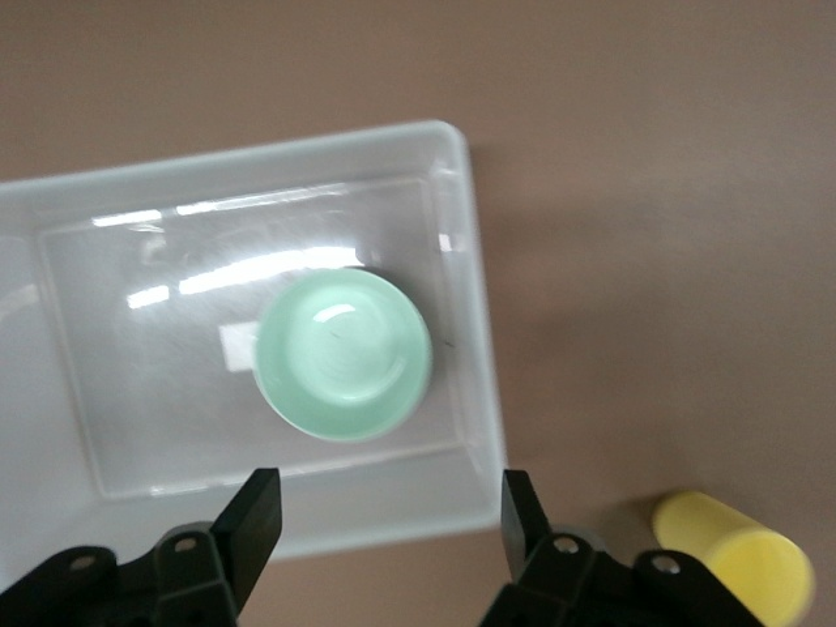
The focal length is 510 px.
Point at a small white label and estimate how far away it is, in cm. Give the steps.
Pixel: (237, 336)
Edge pixels: (238, 324), (238, 371)
Apparent span = 371 - 324 = 47 px
True span ~ 3.6 cm
Depth = focal length * true span / apparent span = 510 * 3.6 / 47 = 39.1 cm
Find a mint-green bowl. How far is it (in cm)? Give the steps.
Pixel: (344, 352)
Edge pixels: (255, 355), (430, 355)
Apparent span = 430 - 255 = 175 px
True span ~ 12.2 cm
Depth = focal length * true span / apparent span = 510 * 12.2 / 175 = 35.6 cm
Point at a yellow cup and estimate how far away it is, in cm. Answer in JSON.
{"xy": [755, 562], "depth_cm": 37.3}
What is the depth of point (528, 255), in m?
0.387
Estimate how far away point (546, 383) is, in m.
0.401
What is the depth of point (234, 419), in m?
0.393
